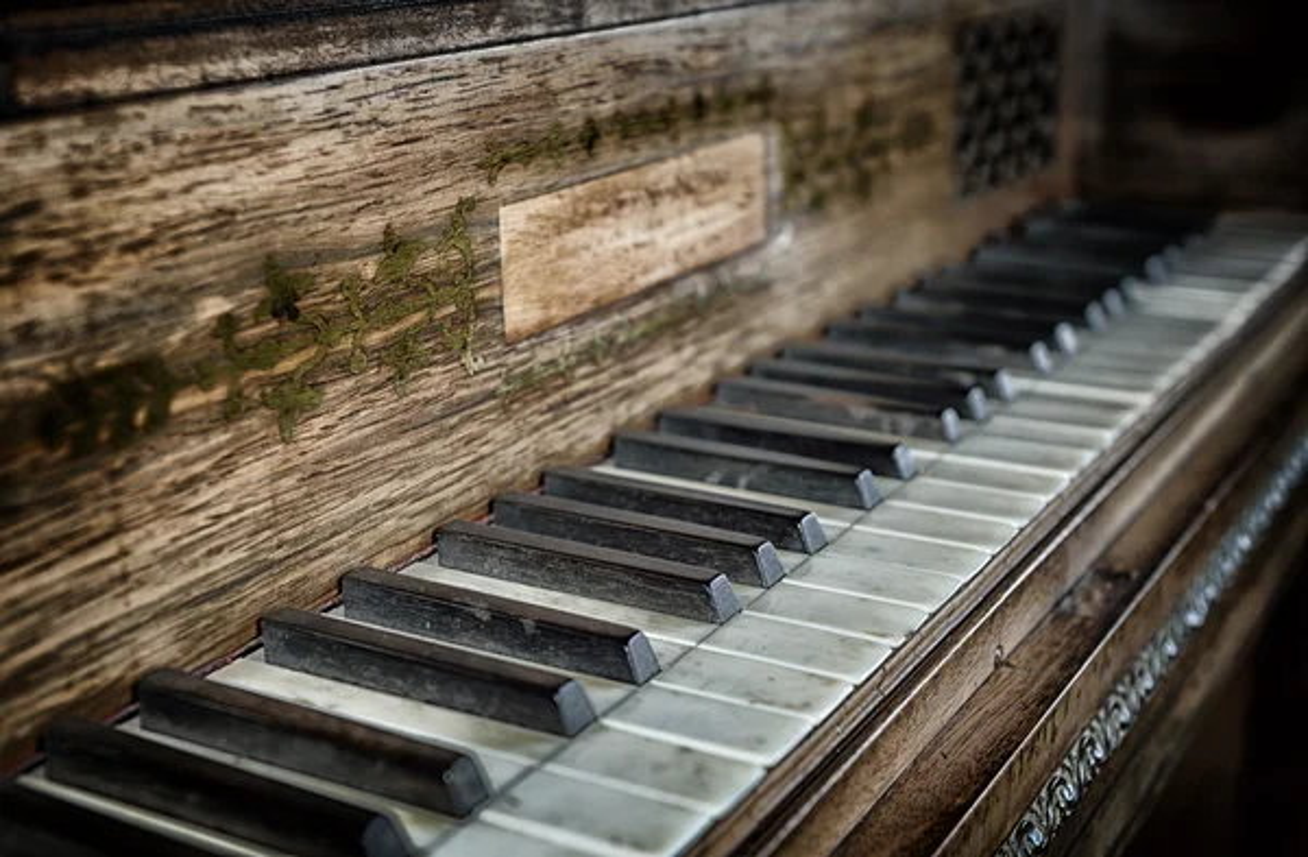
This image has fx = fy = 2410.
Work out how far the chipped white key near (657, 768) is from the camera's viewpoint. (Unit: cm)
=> 50.2 centimeters
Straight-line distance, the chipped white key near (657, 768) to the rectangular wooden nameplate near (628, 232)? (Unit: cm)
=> 24.3 centimeters
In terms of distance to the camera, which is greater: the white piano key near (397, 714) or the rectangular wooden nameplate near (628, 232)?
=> the rectangular wooden nameplate
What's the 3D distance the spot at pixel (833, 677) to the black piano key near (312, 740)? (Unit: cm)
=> 11.7 centimeters
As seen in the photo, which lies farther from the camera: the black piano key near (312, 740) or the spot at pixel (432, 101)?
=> the spot at pixel (432, 101)
